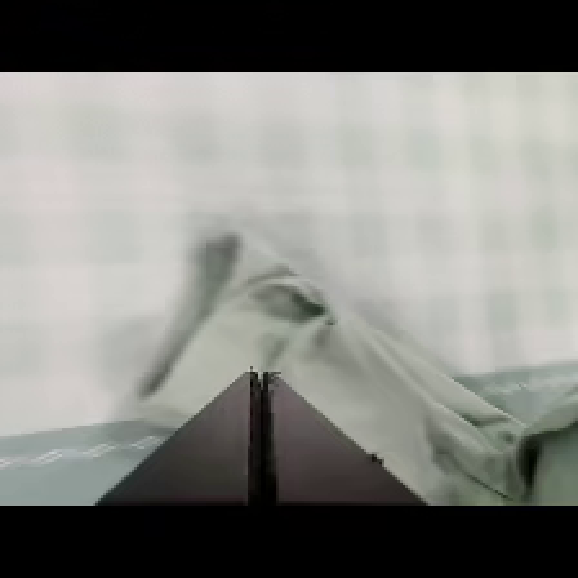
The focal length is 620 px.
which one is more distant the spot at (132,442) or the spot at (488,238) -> The spot at (488,238)
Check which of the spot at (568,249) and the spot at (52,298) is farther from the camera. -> The spot at (568,249)
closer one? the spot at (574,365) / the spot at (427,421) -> The spot at (427,421)
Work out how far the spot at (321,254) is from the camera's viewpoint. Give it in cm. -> ~54.8cm
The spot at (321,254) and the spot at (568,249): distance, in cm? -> ~31.5cm
